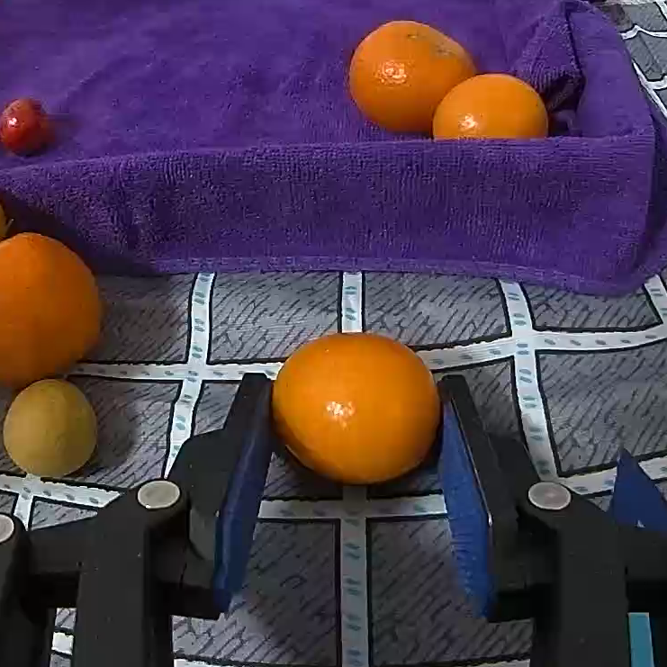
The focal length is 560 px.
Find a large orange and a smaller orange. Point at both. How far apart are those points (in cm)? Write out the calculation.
Large orange: pixel (355, 400), depth ~ 10.0 cm
Smaller orange: pixel (490, 103), depth ~ 14.7 cm
Gap in the image plane ~ 7.8 cm
Depth gap = 14.7 - 10.0 = 4.7 cm
Straight-line distance = sqrt(gap in the image plane**2 + depth gap**2) = sqrt(7.8**2 + 4.7**2) = 9.1 cm
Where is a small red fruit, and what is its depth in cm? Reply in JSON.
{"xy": [25, 127], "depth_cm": 19.7}
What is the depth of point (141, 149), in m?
0.20
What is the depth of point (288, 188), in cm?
13.8
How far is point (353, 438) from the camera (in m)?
0.10
